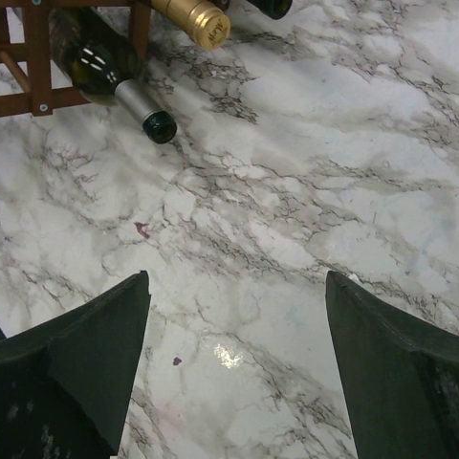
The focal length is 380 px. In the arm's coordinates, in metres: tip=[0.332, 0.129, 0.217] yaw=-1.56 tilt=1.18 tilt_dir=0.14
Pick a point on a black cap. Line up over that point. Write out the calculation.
Black cap: pixel (159, 124)
Spot straight below the gripper: (314, 317)
Error right in the picture ≈ -0.113 m
Error up in the picture ≈ 0.163 m
Picture right, in the arm's axes = (cos(yaw), sin(yaw)) = (cos(-1.56), sin(-1.56)) = (0.011, -1.000)
Picture up, in the arm's axes = (-sin(yaw), cos(yaw)) = (1.000, 0.011)
Move = error right × picture right + error up × picture up = -0.113 × (0.011, -1.000) + 0.163 × (1.000, 0.011) = (0.162, 0.115) m
Target = tip + move = (0.332, 0.129) + (0.162, 0.115) = (0.494, 0.244) m
Distance to move = √(0.162² + 0.115²) = 0.199 m
Lined up already (within 0.02 m)? 0.199 ≥ 0.02, so no
